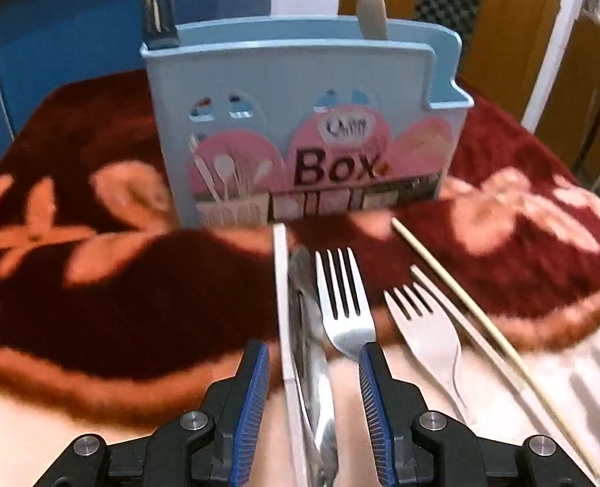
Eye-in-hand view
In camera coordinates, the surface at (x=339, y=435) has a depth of 13 cm.
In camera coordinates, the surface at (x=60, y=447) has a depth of 11 cm.
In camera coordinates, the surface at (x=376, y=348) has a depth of 11 cm.
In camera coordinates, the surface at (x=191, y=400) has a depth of 14 cm.
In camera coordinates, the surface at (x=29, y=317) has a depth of 16 cm.
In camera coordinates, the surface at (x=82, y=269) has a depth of 18 cm.
